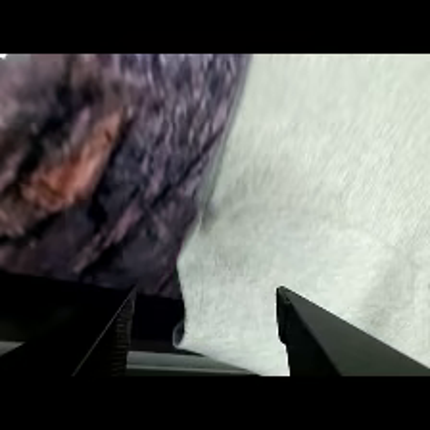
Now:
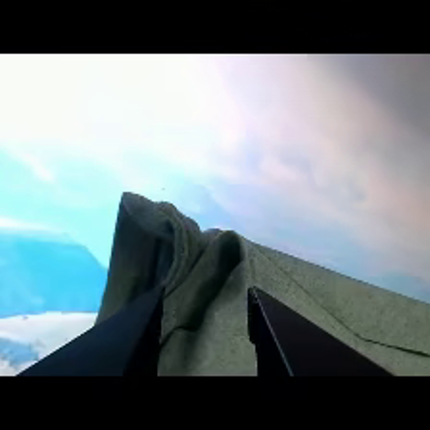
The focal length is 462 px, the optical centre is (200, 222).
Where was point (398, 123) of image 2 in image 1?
out of view
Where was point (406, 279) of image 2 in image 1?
out of view
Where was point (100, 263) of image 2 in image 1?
out of view
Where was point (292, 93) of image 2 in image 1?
out of view
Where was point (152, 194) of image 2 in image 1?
out of view
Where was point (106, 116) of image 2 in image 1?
out of view
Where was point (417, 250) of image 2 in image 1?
out of view
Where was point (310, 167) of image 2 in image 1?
out of view
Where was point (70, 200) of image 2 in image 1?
out of view
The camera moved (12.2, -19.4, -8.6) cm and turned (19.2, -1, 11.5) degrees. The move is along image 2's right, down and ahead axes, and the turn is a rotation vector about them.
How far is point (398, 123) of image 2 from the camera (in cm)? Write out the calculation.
In image 1: out of view, so can't triangulate
Depth by eye ~ 41.5 cm
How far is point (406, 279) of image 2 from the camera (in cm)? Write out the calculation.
In image 1: out of view, so can't triangulate
Depth by eye ~ 45.2 cm
